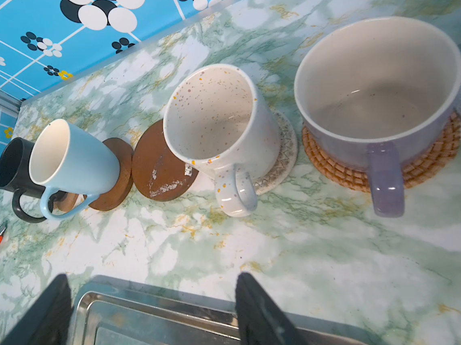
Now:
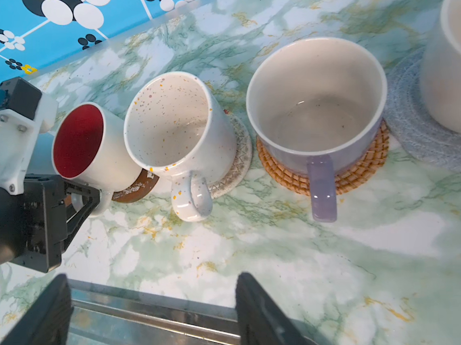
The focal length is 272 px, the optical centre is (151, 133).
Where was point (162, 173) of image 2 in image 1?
[203, 167]
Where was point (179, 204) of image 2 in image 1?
[223, 198]
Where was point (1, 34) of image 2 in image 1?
[40, 42]
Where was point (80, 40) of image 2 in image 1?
[114, 44]
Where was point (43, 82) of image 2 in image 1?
[79, 86]
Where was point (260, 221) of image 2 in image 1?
[309, 220]
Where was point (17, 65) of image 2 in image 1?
[55, 72]
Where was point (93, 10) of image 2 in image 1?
[127, 13]
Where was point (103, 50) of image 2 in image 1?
[137, 52]
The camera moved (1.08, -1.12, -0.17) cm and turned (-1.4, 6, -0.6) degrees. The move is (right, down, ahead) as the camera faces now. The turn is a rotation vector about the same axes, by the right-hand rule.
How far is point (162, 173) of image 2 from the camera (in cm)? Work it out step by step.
Same point in image 1: (203, 167)
Lens distortion: small
Without the rotation = (203, 167) rotated by (1.4, -6, 0.6) degrees = (174, 160)
Shift in y = 160 - 173 = -13 px
Pixels from centre = 160 - 133 = 27 px
Depth = (focal length · move down - pixels from centre · move ahead) / shift = (272 · (-1.12) - 27 · (-0.17)) / (-13) = (-304.64 - (-4.59)) / (-13) = -300.05 / (-13) = 23.1 cm
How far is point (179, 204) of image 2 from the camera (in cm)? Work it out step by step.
Same point in image 1: (223, 198)
Lens distortion: small
Without the rotation = (223, 198) rotated by (1.4, -6, 0.6) degrees = (192, 190)
Shift in y = 190 - 204 = -14 px
Pixels from centre = 190 - 133 = 57 px
Depth = (focal length · move down - pixels from centre · move ahead) / shift = (272 · (-1.12) - 57 · (-0.17)) / (-14) = (-304.64 - (-9.69)) / (-14) = -294.95 / (-14) = 21.1 cm
